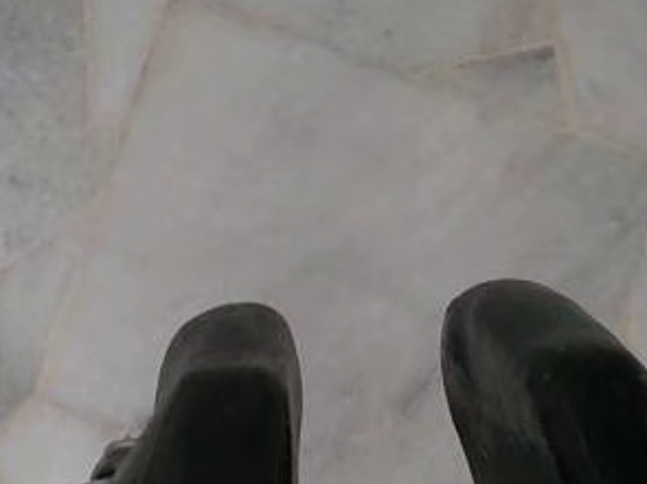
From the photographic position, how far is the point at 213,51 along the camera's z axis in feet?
2.133

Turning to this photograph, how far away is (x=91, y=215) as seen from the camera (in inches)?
24.98

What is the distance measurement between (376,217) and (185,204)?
138 millimetres

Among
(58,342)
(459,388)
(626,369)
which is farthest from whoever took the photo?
(58,342)

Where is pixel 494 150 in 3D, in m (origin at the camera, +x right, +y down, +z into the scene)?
(0.123, -0.064, 0.656)

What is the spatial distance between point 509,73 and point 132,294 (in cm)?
31.7

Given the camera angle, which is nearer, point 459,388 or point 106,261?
point 459,388

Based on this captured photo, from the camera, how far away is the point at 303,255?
2.103ft

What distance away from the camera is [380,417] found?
0.633m

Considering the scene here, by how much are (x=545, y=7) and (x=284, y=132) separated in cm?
21.0

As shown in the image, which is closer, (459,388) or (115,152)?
(459,388)

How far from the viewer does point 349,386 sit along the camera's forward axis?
634 millimetres

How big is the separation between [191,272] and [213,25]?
0.181 metres

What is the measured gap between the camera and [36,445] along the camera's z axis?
617 mm

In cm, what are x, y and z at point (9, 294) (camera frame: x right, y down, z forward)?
(-22.8, 3.9, 62.6)

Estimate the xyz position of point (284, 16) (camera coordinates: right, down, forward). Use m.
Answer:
(-0.030, -0.162, 0.656)

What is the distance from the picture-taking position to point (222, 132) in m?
0.645

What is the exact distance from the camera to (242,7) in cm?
65.4

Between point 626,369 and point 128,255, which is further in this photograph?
point 128,255

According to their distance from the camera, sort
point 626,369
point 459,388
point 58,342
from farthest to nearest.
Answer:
point 58,342 → point 459,388 → point 626,369

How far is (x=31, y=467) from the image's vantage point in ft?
2.020

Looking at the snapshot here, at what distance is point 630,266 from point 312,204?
0.767ft

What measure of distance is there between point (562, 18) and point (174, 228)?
1.052ft
